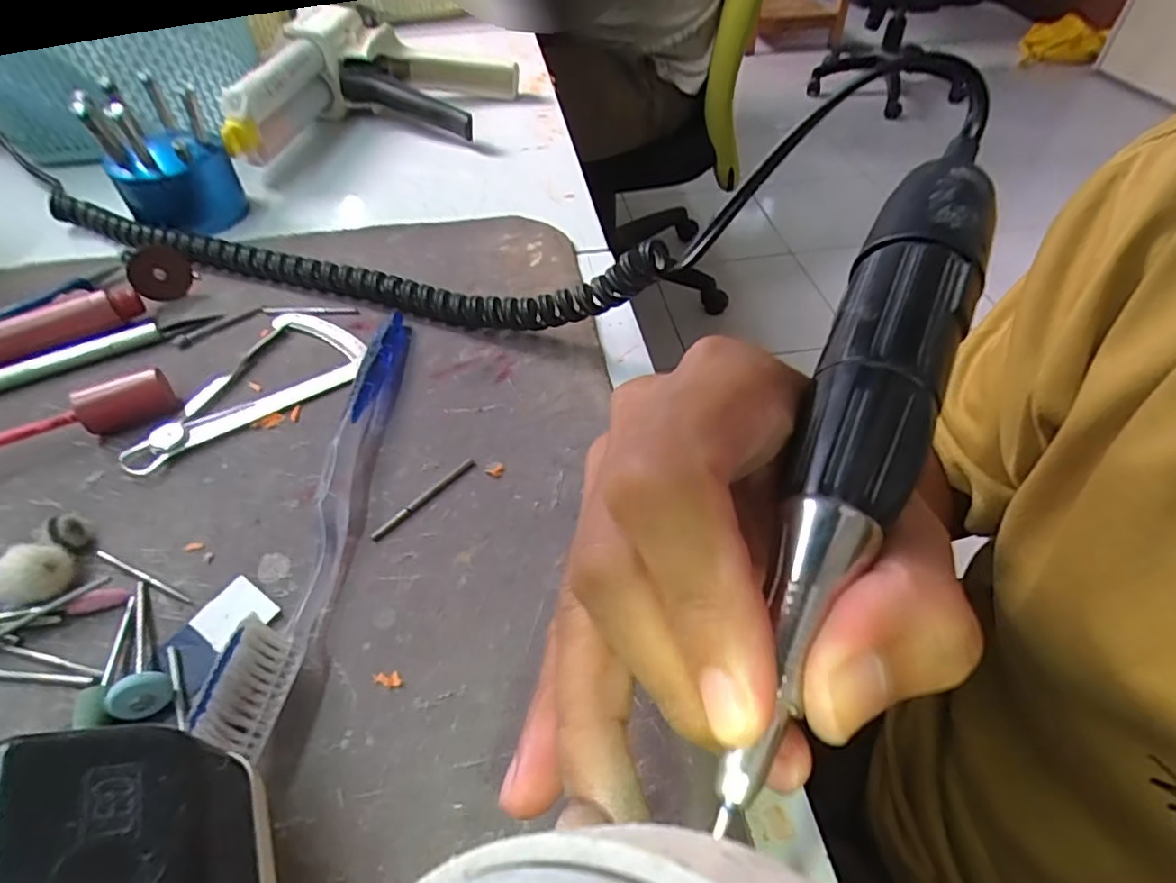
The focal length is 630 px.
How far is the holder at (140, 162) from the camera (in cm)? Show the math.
Edges: (107, 78), (195, 233)
Real size ≈ 9.6 cm
Size in pixels = √((195 − 107)² + (233 − 78)²) = 178 px
Depth = focal length × real size / size in pixels = 630 × 9.6 / 178 = 34.0 cm
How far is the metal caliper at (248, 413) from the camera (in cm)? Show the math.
Edges: (119, 460), (367, 347)
Real size ≈ 11.0 cm
Size in pixels = √((367 − 119)² + (460 − 347)²) = 273 px
Depth = focal length × real size / size in pixels = 630 × 11.0 / 273 = 25.4 cm
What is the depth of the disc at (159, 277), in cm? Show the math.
Edges: (125, 273), (193, 273)
Real size ≈ 3.2 cm
Size in pixels = 193 − 125 = 68 px
Depth = focal length × real size / size in pixels = 630 × 3.2 / 68 = 29.6 cm
